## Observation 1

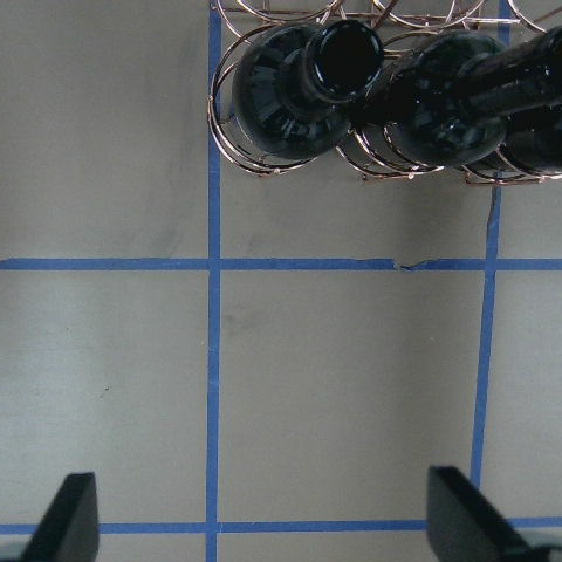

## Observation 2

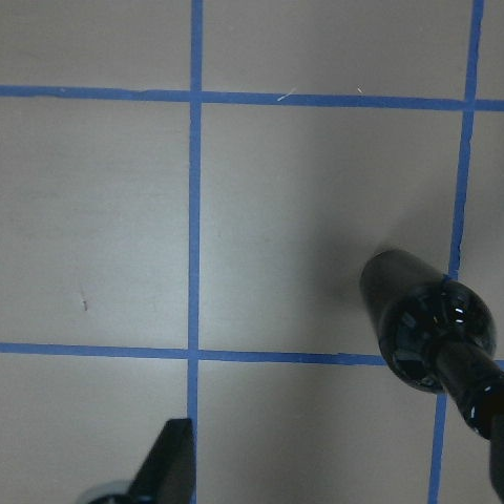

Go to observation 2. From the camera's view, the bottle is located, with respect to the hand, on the right.
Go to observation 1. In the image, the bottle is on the right.
